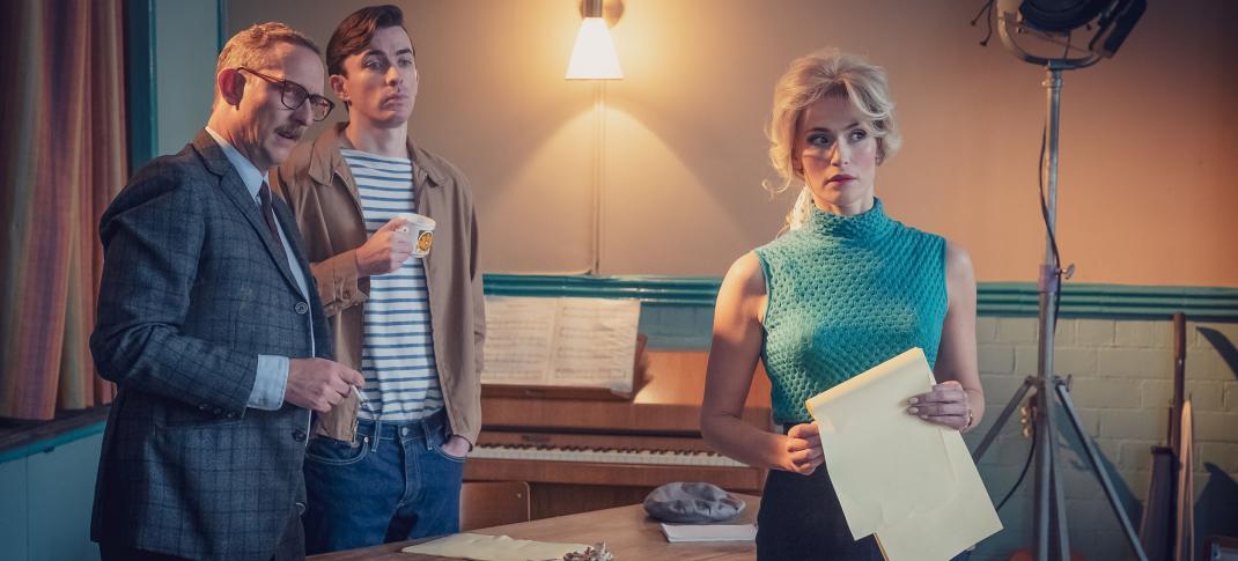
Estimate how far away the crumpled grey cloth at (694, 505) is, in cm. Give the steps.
Edges: (643, 502), (744, 503)
Real size ≈ 20.7 cm
Size in the image = √((744 - 643)² + (503 - 502)²) = 101 px
Focal length ≈ 1160 px
Depth = focal length · real size / size in the image = 1160 · 20.7 / 101 = 237.7 cm
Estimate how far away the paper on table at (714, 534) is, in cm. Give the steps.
Edges: (663, 533), (756, 533)
Real size ≈ 18.0 cm
Size in the image = 756 - 663 = 93 px
Depth = focal length · real size / size in the image = 1160 · 18.0 / 93 = 224.5 cm
